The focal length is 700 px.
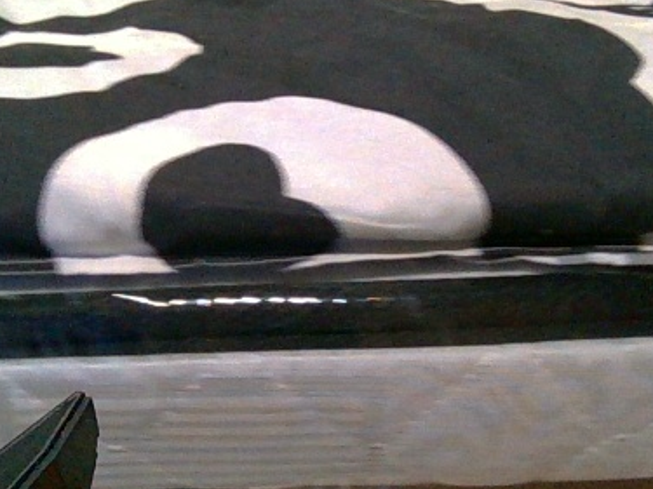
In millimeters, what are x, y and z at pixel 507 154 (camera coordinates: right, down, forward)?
(54, -27, 209)

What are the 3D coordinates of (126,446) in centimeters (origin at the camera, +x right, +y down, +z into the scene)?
(-6.1, 6.1, 20.7)

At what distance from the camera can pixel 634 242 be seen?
0.202 m

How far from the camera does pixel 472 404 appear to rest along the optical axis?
0.689 ft

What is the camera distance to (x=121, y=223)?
194mm

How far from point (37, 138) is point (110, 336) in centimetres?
6.6

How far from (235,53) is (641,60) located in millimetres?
153

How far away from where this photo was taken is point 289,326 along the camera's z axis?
0.195m

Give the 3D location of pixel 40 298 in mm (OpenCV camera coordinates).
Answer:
(-78, 15, 187)

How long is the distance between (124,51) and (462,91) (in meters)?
0.134

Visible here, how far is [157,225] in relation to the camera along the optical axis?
193mm

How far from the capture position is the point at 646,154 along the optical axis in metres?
0.210

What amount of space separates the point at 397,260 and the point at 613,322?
0.219 feet

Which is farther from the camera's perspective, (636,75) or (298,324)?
(636,75)

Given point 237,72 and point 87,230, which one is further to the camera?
point 237,72

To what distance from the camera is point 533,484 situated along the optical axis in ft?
0.748

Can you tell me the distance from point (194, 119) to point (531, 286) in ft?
0.380

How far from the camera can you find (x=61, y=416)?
0.090 metres

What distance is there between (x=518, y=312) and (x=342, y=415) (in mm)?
61

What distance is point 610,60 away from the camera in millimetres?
256
